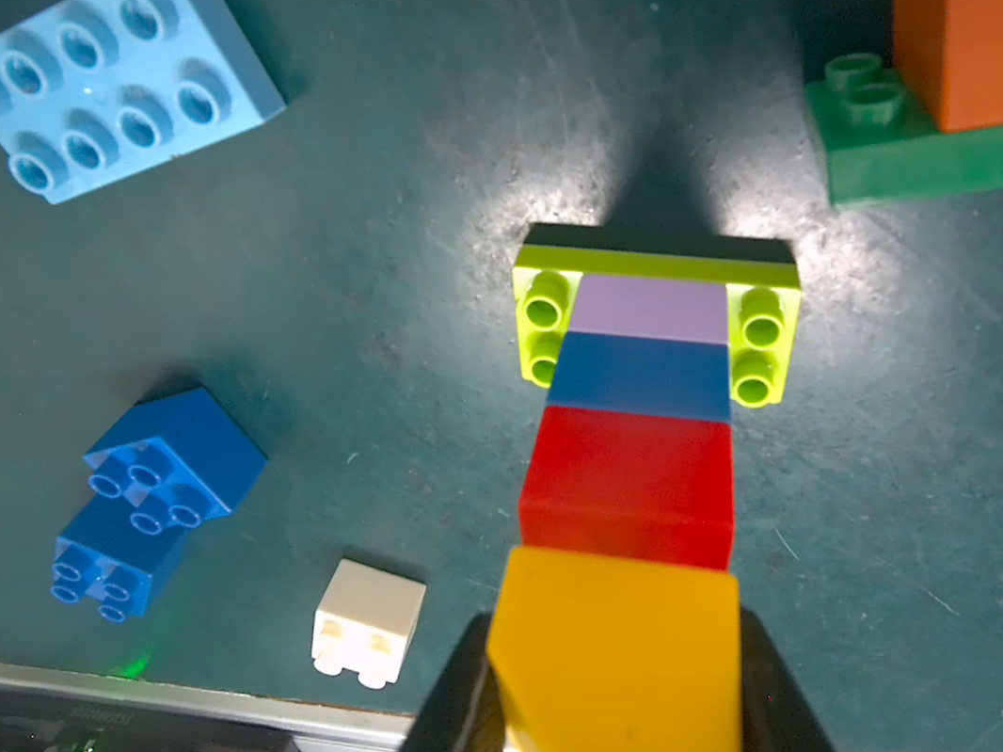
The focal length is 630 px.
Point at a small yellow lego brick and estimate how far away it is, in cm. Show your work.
Location: (611, 637)
Opposite edges: (503, 706), (740, 706)
Span in the image = 740 - 503 = 237 px
Physical span ≈ 2.9 cm
Distance from the camera = focal length · physical span / span in the image = 630 · 2.9 / 237 = 7.7 cm
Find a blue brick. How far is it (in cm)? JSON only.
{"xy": [127, 76], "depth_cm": 11.3}
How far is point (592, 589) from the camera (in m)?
0.086
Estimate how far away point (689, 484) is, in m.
0.091
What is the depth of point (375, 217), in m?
0.134
